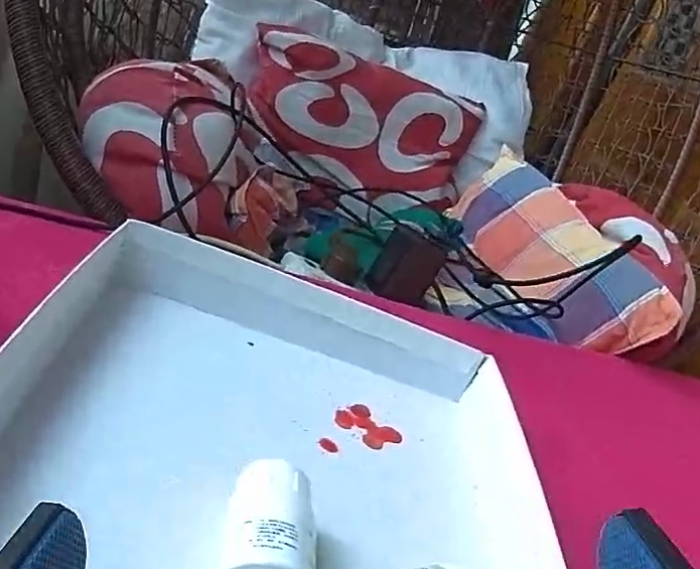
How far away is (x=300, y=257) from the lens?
0.54m

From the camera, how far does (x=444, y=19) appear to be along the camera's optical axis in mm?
1064

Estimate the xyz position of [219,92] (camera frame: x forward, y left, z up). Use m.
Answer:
(0.627, 0.137, 0.205)

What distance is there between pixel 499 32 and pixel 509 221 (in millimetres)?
464

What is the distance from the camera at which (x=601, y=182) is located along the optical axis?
37.49 inches

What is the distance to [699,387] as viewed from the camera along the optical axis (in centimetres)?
64.3

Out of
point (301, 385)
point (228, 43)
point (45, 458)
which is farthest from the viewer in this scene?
point (228, 43)

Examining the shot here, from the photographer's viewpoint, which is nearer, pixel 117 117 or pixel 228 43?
pixel 117 117

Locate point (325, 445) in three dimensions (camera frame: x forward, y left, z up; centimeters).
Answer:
(32.0, 1.3, -8.5)

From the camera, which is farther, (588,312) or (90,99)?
(588,312)

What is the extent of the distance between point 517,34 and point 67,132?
894mm

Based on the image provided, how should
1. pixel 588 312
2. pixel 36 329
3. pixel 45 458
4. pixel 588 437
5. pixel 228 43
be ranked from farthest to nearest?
pixel 228 43
pixel 588 312
pixel 588 437
pixel 36 329
pixel 45 458

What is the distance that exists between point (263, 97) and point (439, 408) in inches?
22.12

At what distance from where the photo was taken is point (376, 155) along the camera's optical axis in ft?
2.92

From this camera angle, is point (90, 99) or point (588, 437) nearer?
point (588, 437)

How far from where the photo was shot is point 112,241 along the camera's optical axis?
34.5 centimetres

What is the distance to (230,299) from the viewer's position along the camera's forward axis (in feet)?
1.27

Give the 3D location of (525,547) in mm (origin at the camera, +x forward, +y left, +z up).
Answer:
(275, -86, -126)

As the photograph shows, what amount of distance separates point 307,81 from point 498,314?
1.404 feet

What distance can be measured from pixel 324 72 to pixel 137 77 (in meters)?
0.41

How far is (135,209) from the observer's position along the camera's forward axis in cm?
45.5

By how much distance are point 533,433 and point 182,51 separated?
0.71m

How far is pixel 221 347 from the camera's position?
36.0cm
